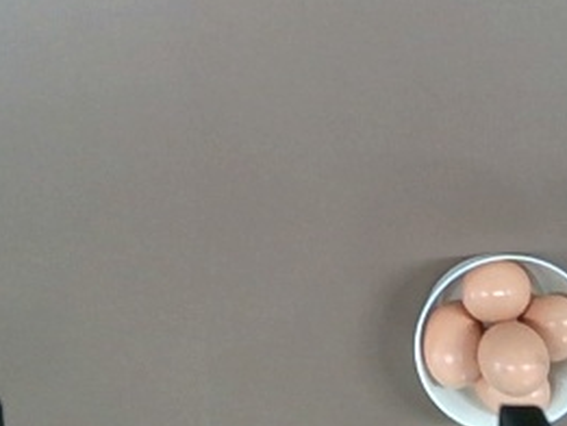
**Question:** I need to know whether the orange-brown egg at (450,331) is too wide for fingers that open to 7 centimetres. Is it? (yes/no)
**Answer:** No

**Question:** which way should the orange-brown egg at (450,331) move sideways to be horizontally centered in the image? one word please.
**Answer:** Left

